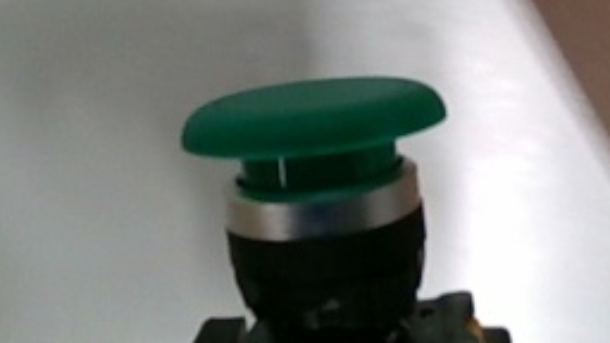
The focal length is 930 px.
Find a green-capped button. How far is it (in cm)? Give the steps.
Location: (308, 136)
Endpoints: (190, 151), (432, 125)
Apparent span = √((432 − 190)² + (151 − 125)²) = 243 px
Physical span ≈ 3.6 cm
Distance from the camera = focal length × physical span ÷ apparent span = 930 × 3.6 ÷ 243 = 13.8 cm
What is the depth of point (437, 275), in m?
0.250
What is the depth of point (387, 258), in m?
0.133
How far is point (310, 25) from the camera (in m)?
0.248
